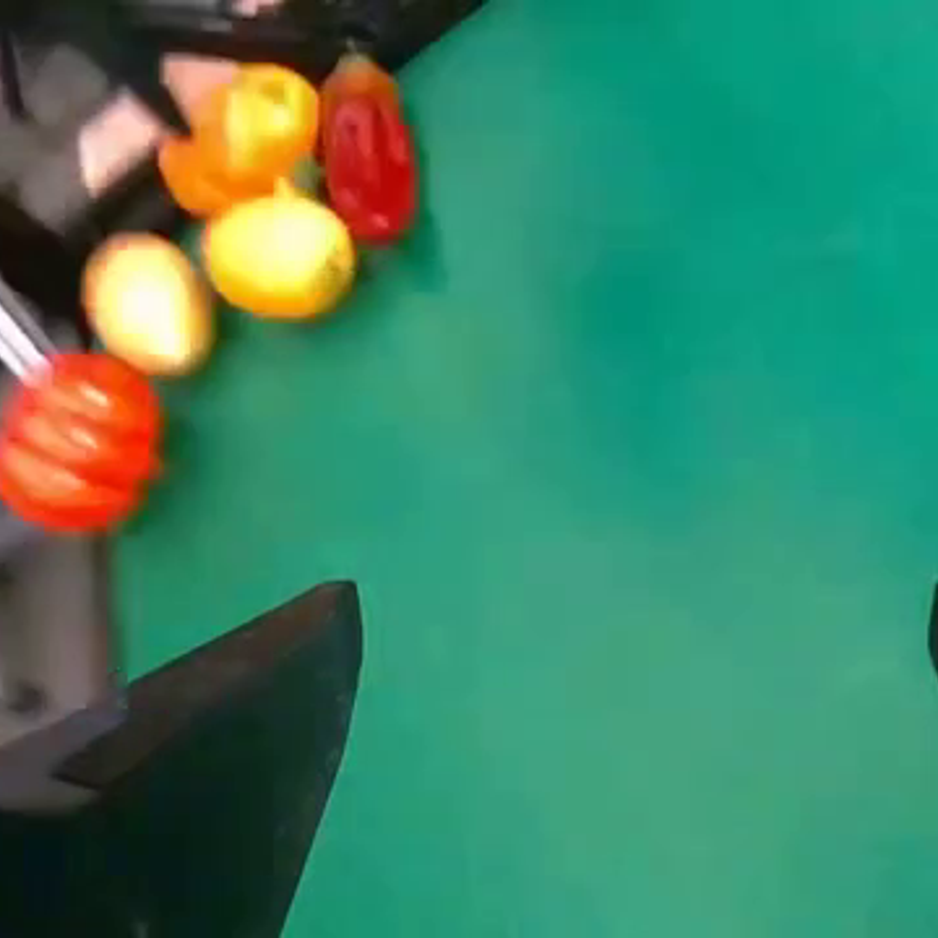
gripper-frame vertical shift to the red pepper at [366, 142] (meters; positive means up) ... 0.062
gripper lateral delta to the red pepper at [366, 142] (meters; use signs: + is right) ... -0.118
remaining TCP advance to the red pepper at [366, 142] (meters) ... 0.353
